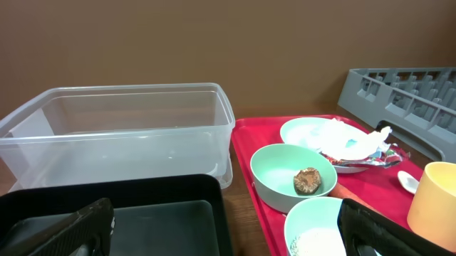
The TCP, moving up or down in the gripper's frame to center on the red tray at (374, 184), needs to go 17.1 cm down.
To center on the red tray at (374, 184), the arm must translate right.
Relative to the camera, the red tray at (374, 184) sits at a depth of 36.8 cm.
